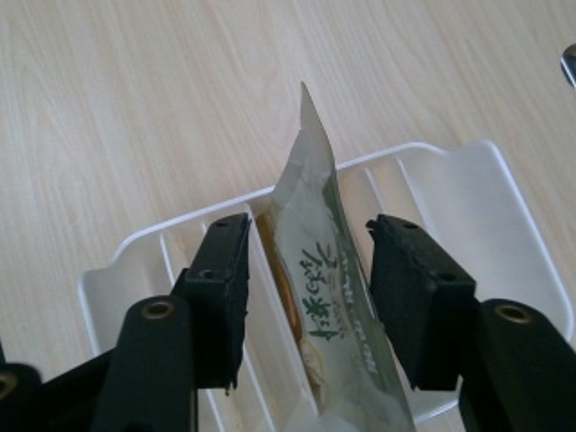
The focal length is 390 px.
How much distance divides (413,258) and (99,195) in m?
0.264

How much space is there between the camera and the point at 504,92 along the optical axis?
341 mm

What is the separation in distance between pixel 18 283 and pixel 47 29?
201 millimetres

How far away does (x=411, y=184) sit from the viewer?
0.993 ft

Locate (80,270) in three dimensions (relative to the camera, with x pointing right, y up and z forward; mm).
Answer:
(-150, -40, 275)

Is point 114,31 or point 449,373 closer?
point 449,373

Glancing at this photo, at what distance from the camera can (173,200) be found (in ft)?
0.955

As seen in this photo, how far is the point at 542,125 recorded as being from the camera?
0.339 meters

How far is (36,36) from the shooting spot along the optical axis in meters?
0.302

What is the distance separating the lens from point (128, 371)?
0.180ft

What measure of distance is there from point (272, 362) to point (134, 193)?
6.31 inches

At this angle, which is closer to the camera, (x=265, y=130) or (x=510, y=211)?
(x=510, y=211)

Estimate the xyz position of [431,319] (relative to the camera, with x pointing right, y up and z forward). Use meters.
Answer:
(0.027, -0.019, 0.074)

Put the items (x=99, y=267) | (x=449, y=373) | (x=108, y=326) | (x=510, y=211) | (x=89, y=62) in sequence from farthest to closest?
(x=89, y=62), (x=99, y=267), (x=510, y=211), (x=108, y=326), (x=449, y=373)

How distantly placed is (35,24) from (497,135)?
38.9 centimetres

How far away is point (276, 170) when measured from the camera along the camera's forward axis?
0.305 m

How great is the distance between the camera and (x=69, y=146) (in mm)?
290
